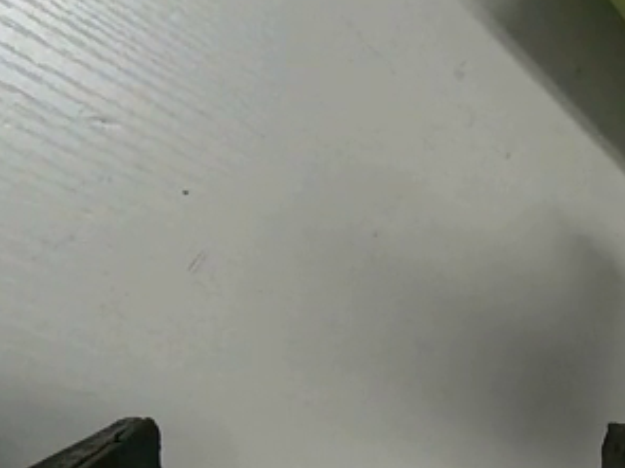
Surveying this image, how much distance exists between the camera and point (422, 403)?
0.319 m

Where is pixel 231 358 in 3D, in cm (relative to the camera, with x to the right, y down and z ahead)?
(-2.5, 4.0, 26.7)

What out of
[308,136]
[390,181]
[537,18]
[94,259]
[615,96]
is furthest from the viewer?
[615,96]

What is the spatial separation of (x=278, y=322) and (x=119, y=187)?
6.9 cm

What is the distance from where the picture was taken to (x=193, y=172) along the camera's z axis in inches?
9.96

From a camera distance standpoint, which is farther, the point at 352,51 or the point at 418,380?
the point at 418,380

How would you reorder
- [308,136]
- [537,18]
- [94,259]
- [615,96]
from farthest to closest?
[615,96] > [537,18] > [308,136] > [94,259]

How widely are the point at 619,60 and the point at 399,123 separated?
12.9cm

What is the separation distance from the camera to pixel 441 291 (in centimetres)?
31.7

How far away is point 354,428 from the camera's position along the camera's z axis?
301mm

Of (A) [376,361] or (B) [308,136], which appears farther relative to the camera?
(A) [376,361]

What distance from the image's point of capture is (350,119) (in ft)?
0.930

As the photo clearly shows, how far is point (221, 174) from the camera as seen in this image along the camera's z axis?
0.258 metres

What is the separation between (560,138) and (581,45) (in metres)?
0.039

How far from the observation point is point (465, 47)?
308 mm

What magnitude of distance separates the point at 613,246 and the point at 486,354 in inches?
3.58

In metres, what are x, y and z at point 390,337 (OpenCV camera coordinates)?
(0.029, 0.038, 0.306)

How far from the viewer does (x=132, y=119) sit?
24.0 cm

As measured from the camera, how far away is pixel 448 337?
32.2cm

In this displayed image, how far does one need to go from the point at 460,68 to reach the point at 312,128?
6.9cm

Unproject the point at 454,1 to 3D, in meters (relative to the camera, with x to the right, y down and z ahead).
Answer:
(0.051, -0.082, 0.303)

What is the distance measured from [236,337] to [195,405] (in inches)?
0.97

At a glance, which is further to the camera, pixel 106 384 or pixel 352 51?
pixel 352 51
